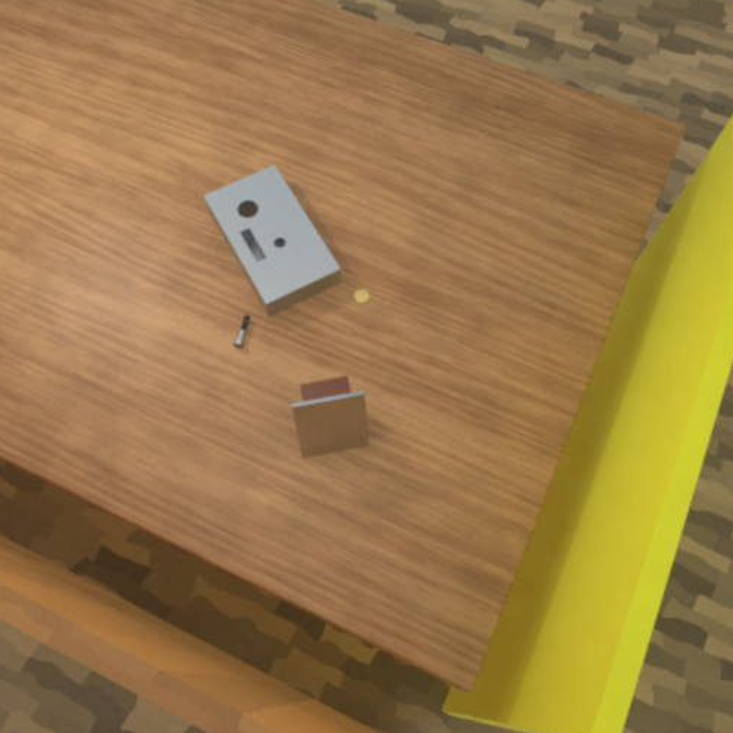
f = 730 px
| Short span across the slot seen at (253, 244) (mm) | 14 |
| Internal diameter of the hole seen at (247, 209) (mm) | 29 |
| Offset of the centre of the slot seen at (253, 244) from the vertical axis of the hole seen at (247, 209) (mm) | 58 |
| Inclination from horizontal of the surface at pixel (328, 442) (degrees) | 67 |
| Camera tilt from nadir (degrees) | 24 |
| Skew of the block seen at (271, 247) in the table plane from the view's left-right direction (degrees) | 61 |
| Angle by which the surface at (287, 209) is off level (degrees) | 0 |
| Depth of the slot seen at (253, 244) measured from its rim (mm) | 27 |
